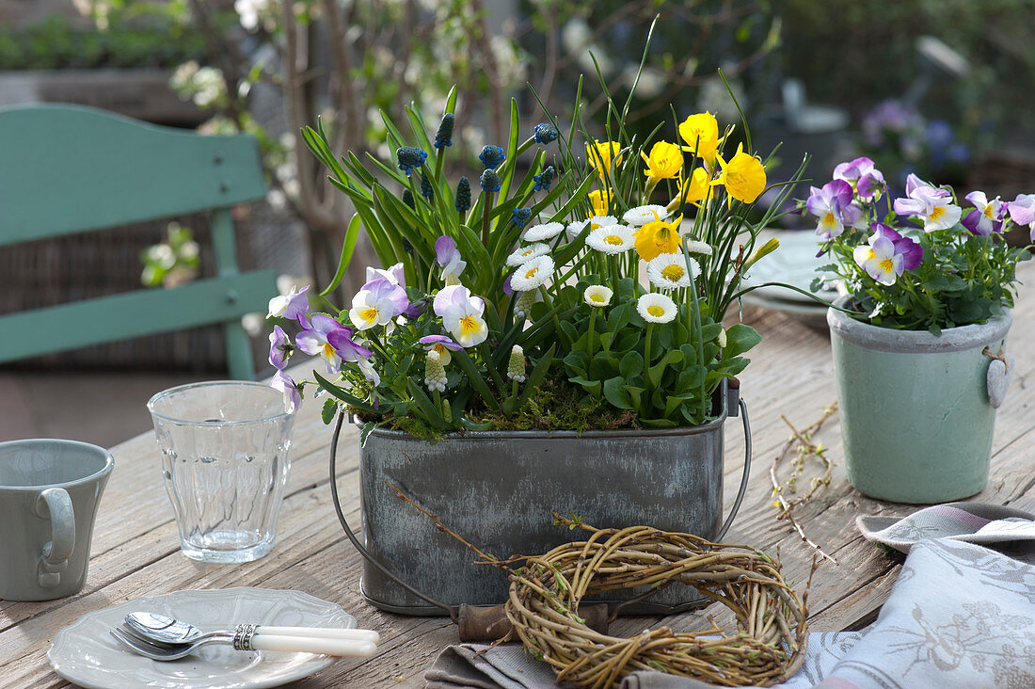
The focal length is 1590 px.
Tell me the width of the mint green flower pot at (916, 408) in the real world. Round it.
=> The mint green flower pot at (916, 408): about 13 cm.
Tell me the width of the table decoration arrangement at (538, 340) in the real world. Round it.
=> The table decoration arrangement at (538, 340): about 36 cm.
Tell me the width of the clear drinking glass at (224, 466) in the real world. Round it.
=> The clear drinking glass at (224, 466): about 9 cm.
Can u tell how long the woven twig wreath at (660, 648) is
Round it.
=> 17 cm or so.
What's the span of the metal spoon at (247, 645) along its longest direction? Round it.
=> Looks like 16 cm.
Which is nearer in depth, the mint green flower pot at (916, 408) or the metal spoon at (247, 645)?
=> The metal spoon is nearer the lens.
